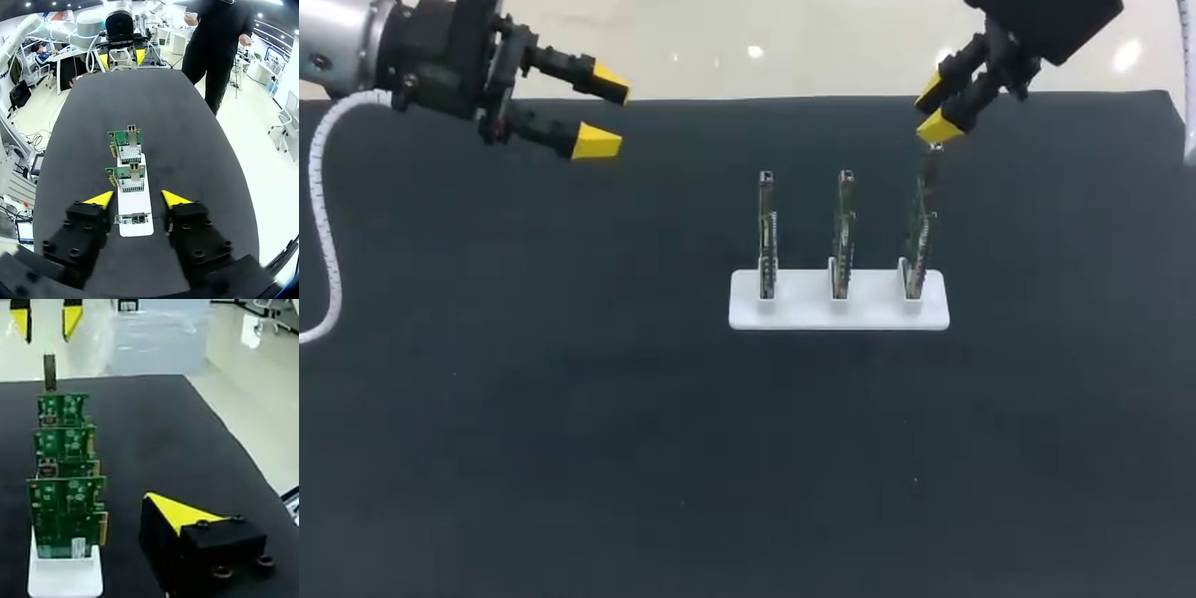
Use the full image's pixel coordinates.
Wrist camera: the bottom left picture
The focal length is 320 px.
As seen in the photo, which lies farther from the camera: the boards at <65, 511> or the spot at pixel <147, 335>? spot at pixel <147, 335>
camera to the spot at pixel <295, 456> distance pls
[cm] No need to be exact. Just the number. 197
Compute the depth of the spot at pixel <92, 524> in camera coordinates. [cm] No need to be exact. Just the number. 29
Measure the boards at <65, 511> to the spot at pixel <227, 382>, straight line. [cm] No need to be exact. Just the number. 272
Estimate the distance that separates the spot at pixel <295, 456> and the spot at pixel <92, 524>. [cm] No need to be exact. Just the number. 196
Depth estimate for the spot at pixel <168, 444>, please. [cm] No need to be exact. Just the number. 57
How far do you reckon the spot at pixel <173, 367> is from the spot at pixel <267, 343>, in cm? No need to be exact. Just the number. 215
